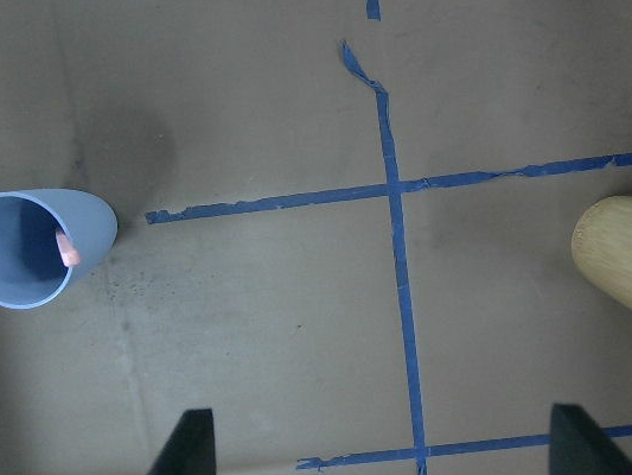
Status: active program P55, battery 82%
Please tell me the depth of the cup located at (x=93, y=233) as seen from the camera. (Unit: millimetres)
403 mm
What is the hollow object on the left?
A blue cup
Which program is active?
The active program is P55.
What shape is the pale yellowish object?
Rounded, partly out of view
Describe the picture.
A gripper is over a grey surface marked with blue tape lines, with a blue cup lying on its side at the left and a pale yellowish rounded object at the right edge.
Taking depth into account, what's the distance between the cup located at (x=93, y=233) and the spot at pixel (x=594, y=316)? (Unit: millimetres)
409 mm
